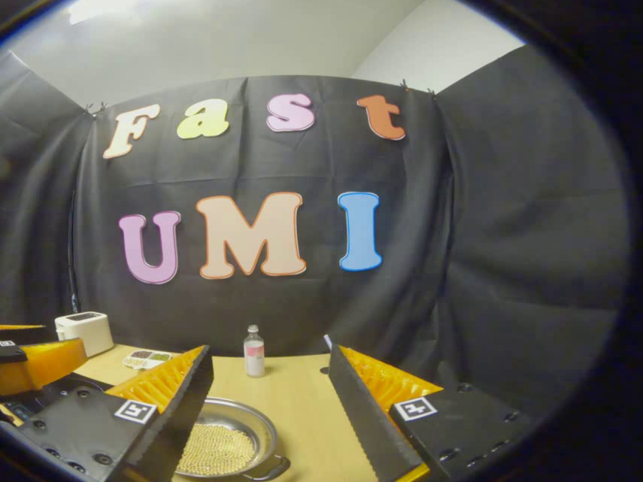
Prompt: Would the point at [402, 131] be more than 200 centimeters from the camera in this shot? (Y/N)
Response: N.

Prompt: So how far away from us is the point at [454, 204] in this picture? I need it in centimetres.
Response: 88.2

Prompt: Estimate the distance from the camera to the point at [444, 264]. I need it in centimetres.
Response: 88.6

Prompt: distance camera the point at [350, 253]
I need it in centimetres.
Response: 83.4

Prompt: What is the depth value of the point at [379, 94]? I need it in centimetres.
Response: 89.5

Prompt: In three-dimensional space, how far apart are the point at [454, 204] and the point at [379, 94]? I need it in centimetres.
Response: 62.6

Prompt: how far is the point at [122, 206] from the point at [350, 253] in real life
I need it in centimetres.
Response: 89.6

